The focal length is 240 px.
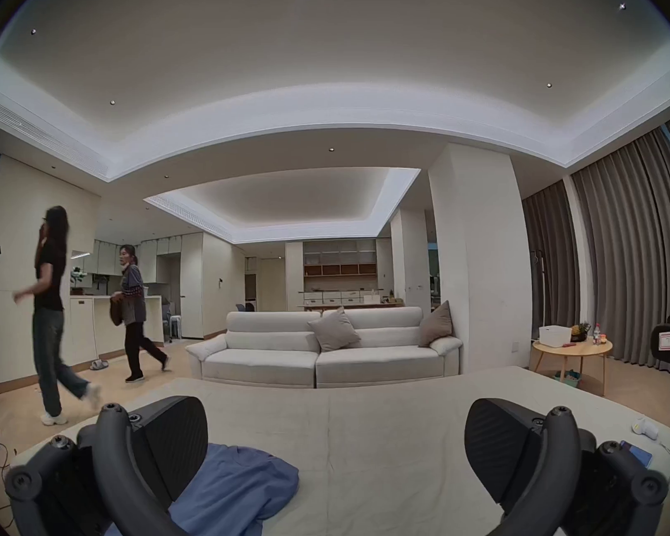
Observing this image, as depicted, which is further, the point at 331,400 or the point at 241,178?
the point at 241,178

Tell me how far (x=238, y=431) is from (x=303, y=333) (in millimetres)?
1889

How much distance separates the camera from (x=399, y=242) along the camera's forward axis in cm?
419.7

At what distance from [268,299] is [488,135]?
6.39 meters

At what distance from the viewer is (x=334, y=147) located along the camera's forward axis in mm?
2167

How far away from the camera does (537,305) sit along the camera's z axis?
2.84m

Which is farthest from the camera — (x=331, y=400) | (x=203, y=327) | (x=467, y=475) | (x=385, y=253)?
(x=385, y=253)

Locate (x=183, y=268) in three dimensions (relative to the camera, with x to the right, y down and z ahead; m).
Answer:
(-3.418, -0.045, 4.632)

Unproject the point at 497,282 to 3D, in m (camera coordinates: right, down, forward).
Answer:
(1.475, 0.107, 1.809)

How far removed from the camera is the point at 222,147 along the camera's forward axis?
195.8 centimetres

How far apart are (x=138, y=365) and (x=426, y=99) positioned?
429.8 centimetres

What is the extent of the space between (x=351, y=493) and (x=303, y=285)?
18.567 feet

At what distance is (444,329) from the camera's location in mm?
1984

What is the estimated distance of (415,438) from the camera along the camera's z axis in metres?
0.57

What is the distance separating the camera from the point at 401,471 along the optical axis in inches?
16.70

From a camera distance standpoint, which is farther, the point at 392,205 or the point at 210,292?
the point at 210,292

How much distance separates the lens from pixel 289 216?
515.6 centimetres

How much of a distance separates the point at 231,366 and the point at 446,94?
3.38 meters

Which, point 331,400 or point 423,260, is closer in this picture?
point 331,400

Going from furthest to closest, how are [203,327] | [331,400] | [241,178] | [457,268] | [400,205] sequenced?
1. [203,327]
2. [400,205]
3. [241,178]
4. [457,268]
5. [331,400]

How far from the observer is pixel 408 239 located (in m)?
3.96

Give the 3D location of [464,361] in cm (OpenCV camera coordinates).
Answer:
(117.2, 82.2, 179.6)

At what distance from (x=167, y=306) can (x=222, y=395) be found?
497.8 centimetres
